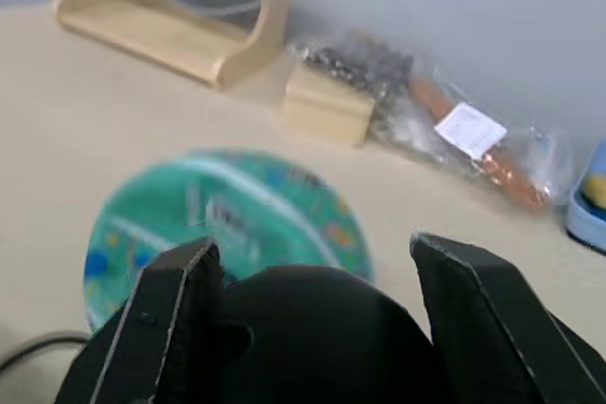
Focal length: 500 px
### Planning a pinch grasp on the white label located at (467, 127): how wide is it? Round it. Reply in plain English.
Somewhere near 2 in.

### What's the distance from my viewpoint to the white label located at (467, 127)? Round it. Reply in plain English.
22 in or so.

